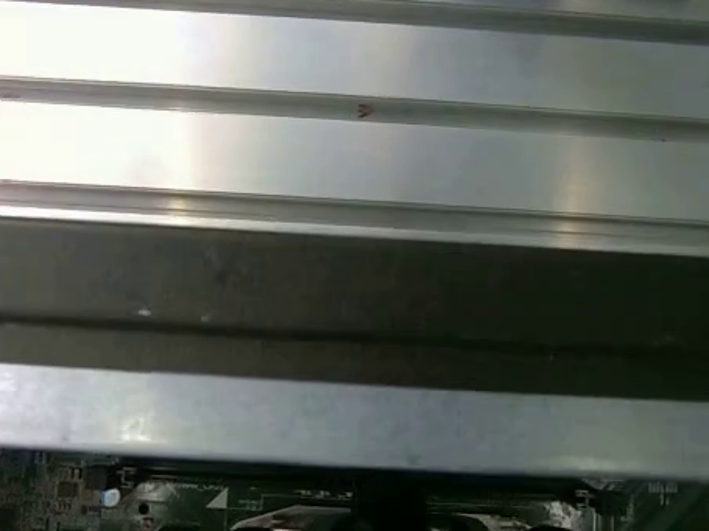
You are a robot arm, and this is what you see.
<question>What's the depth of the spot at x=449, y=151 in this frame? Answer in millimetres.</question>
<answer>About 236 mm</answer>
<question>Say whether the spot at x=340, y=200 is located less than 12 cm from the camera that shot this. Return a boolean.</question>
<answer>False</answer>
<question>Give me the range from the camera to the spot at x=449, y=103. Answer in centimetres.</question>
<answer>About 23.6 cm</answer>
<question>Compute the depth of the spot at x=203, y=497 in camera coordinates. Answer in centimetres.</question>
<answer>About 19.2 cm</answer>
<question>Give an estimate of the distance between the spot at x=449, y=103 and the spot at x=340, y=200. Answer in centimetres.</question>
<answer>About 5.6 cm</answer>
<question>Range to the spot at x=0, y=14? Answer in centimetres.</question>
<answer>About 22.8 cm</answer>
